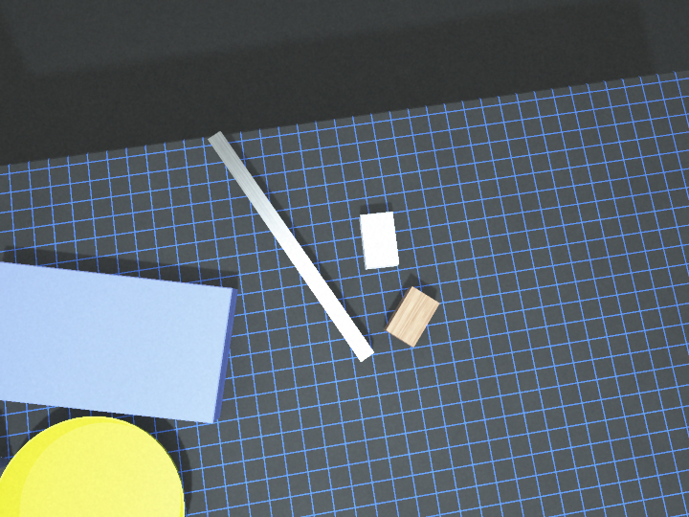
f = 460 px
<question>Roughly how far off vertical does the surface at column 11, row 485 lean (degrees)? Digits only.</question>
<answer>23</answer>
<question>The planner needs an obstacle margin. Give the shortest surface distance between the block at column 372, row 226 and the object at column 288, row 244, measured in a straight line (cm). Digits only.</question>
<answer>3.4</answer>
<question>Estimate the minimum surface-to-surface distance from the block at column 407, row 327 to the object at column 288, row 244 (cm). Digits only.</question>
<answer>1.8</answer>
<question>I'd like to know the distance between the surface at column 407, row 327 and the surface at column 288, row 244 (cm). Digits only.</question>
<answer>11.7</answer>
